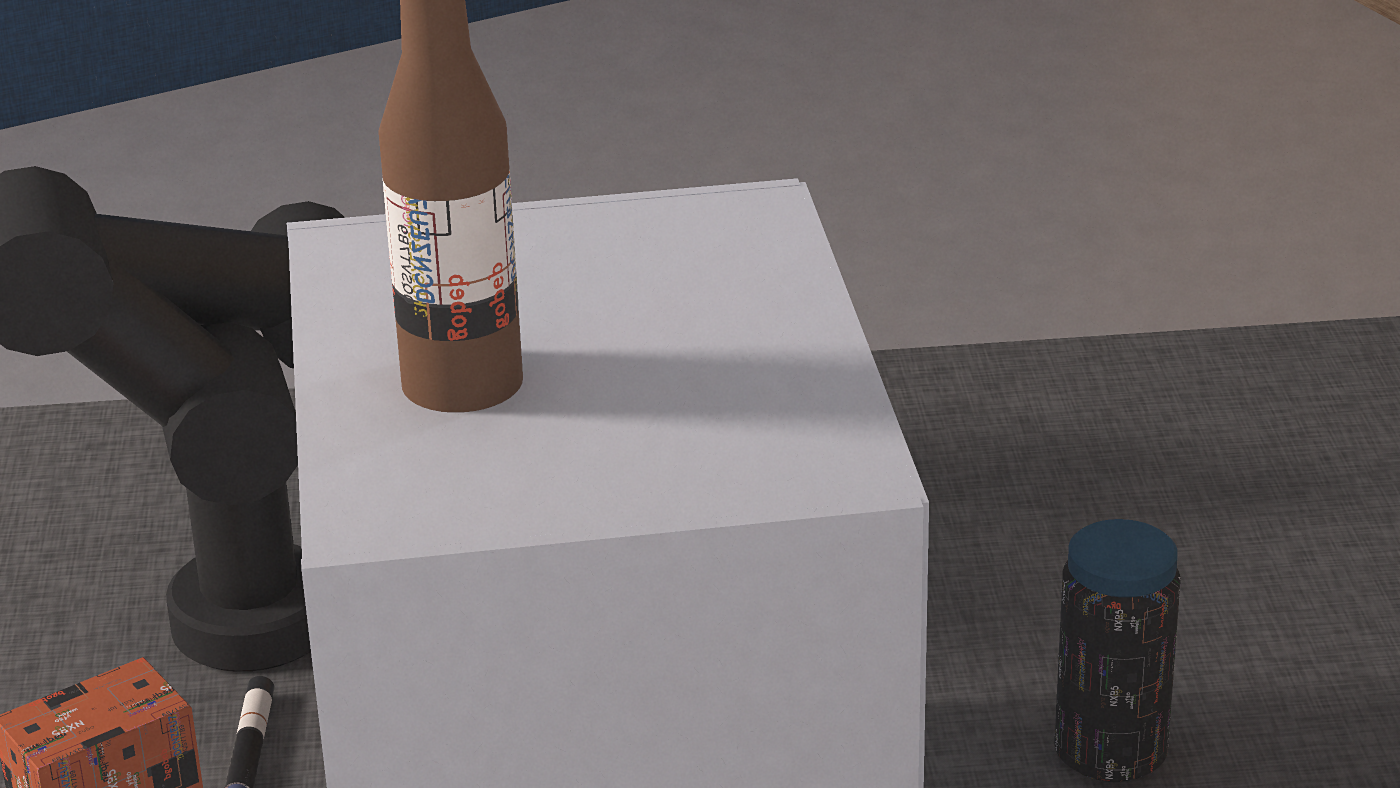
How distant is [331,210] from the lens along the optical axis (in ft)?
6.270

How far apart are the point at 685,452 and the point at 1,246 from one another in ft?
1.641

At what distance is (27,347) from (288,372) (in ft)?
7.318

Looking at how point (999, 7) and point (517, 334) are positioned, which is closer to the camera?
point (517, 334)

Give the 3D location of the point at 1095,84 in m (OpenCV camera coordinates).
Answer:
(0.634, -0.496, 4.632)

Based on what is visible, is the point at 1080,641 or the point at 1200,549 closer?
the point at 1080,641

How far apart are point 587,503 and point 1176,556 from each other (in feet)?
1.539

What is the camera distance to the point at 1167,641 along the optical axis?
1677mm

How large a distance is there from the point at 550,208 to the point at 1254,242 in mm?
2729

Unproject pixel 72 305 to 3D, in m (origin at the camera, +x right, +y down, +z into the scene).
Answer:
(-0.366, -0.052, 1.684)

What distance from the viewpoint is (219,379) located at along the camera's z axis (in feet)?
5.757

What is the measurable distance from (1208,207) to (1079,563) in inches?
105.52

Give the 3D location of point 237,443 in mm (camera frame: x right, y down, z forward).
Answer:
(-282, 30, 1760)

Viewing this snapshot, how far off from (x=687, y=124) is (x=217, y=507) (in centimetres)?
280.2

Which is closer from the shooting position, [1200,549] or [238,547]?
[238,547]

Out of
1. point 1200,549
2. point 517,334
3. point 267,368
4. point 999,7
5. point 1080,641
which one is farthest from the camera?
point 999,7

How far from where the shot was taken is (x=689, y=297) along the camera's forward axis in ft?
4.899

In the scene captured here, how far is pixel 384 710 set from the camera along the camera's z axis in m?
1.334

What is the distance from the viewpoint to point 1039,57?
4726 millimetres

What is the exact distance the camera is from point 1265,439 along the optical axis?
2047mm

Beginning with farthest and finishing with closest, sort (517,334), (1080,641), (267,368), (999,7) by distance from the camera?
(999,7)
(267,368)
(1080,641)
(517,334)

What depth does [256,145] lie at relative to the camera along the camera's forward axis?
451.7cm

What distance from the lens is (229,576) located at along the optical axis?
182.6cm
